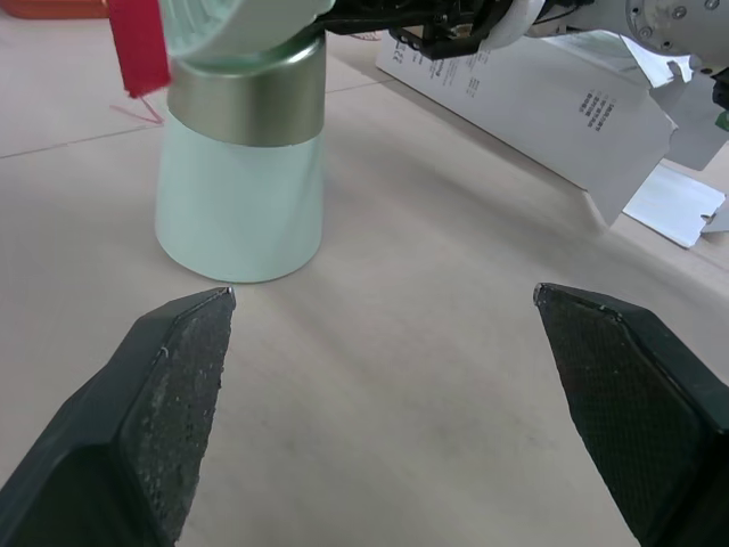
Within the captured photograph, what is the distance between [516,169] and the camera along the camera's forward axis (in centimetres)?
36.7

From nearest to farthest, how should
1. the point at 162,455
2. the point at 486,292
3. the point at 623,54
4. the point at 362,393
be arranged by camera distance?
the point at 162,455
the point at 362,393
the point at 486,292
the point at 623,54

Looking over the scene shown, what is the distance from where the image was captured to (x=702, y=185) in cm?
41.1

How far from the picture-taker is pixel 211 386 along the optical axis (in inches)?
3.41

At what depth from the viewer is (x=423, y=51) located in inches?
7.72

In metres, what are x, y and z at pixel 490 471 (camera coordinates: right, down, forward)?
(0.044, 0.068, 0.155)

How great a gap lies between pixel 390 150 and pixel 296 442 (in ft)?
0.796

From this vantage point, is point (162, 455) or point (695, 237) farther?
point (695, 237)

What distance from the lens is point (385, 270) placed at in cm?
22.8

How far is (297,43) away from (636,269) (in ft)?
0.822

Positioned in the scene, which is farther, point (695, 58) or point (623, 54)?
point (623, 54)

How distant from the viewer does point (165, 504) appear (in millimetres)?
65

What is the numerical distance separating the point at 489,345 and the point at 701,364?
0.458 ft

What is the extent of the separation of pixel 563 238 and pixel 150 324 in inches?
11.05

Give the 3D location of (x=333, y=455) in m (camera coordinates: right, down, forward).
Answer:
(-0.010, 0.060, 0.149)

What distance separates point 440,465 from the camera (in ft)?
0.505

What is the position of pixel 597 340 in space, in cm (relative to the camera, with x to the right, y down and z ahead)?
(4.2, 1.2, 8.0)

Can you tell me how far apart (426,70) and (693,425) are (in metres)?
0.427

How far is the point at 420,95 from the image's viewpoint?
1.463ft

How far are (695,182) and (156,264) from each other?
461 millimetres

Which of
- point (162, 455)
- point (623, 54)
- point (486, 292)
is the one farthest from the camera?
point (623, 54)

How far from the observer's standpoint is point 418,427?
16.4 centimetres
